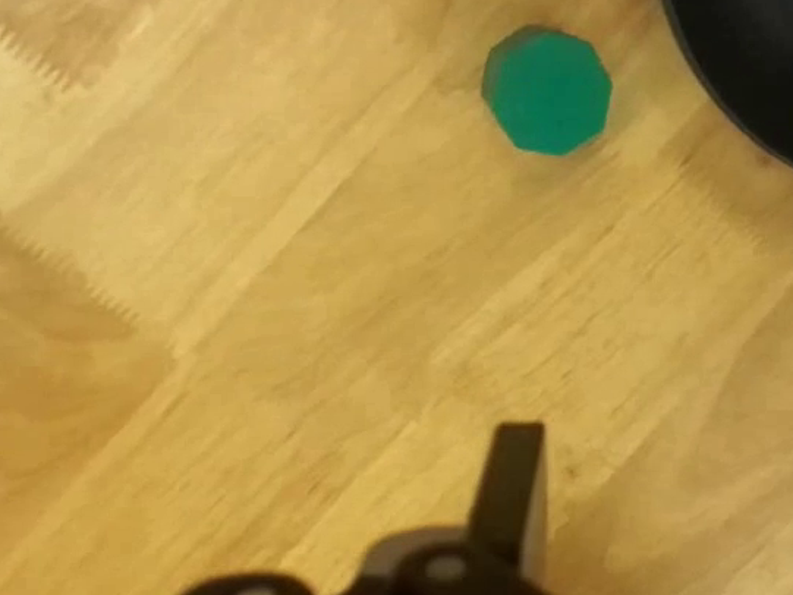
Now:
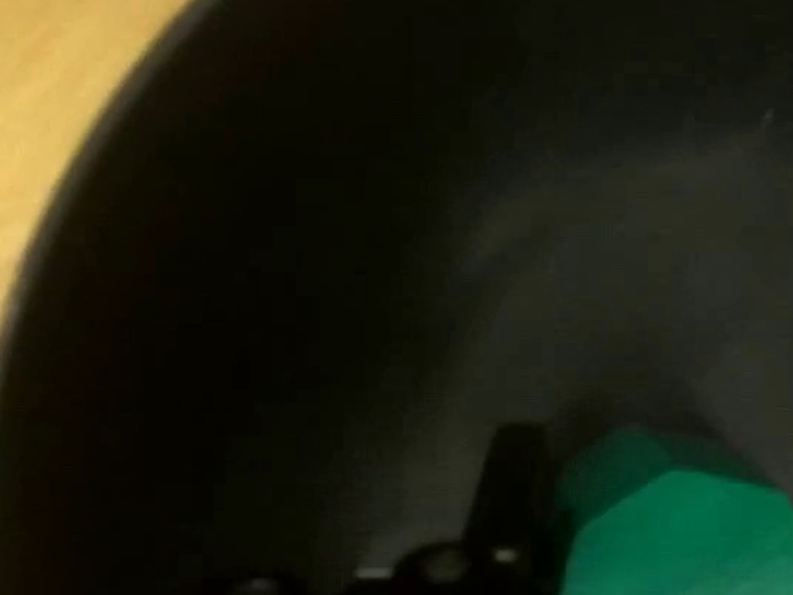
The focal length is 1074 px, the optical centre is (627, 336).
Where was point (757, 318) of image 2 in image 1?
out of view
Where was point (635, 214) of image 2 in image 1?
out of view
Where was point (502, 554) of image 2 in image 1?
on the gripper
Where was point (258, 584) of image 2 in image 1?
on the gripper
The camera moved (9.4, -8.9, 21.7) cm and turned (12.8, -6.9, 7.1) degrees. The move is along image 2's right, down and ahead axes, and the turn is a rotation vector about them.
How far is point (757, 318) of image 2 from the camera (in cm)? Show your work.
Match in image 1: out of view, so can't triangulate
Depth by eye ≈ 17.8 cm
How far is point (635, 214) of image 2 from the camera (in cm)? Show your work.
Match in image 1: out of view, so can't triangulate
Depth by eye ≈ 17.4 cm
